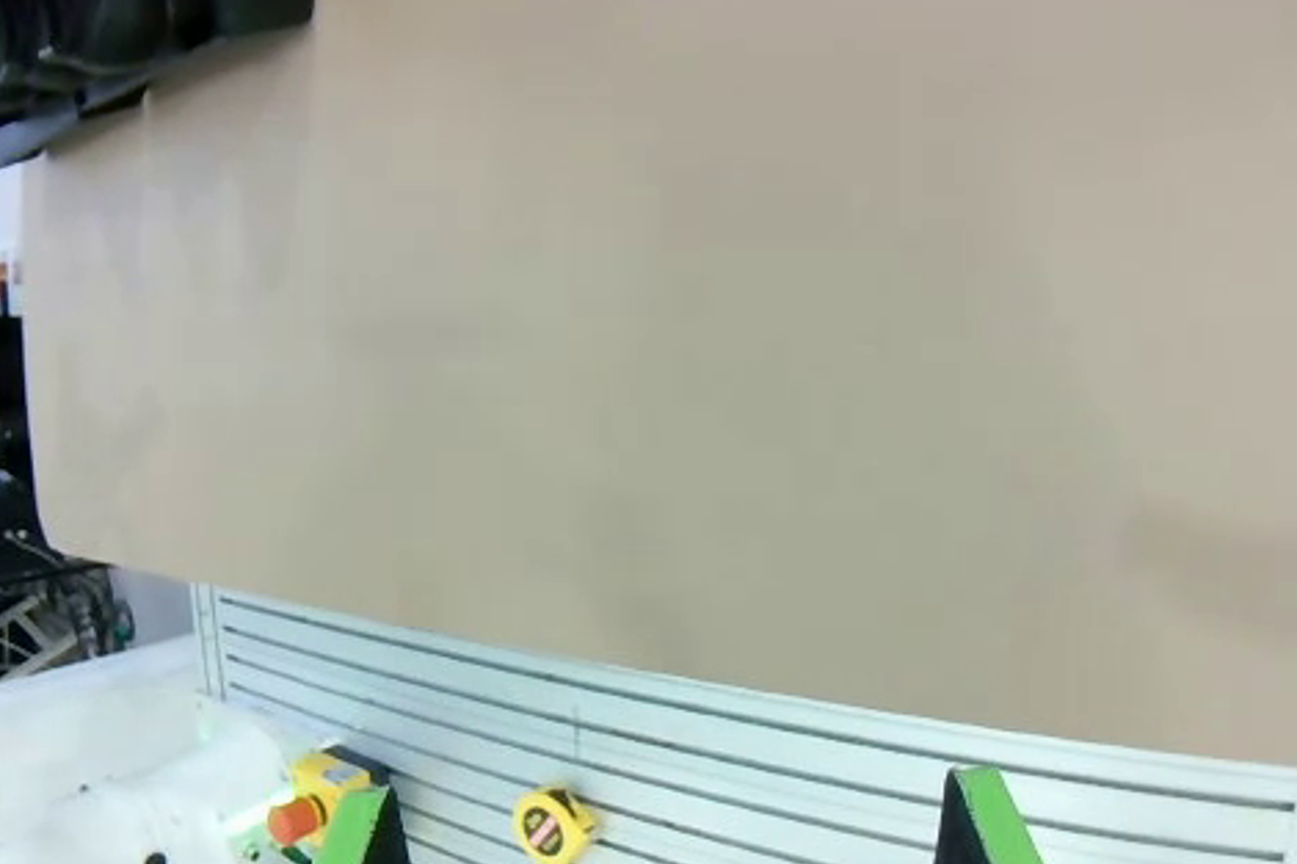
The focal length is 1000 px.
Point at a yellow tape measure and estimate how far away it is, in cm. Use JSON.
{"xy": [556, 826], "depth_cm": 70.5}
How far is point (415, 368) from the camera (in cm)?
54.5
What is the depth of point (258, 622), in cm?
92.6
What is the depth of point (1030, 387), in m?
0.363
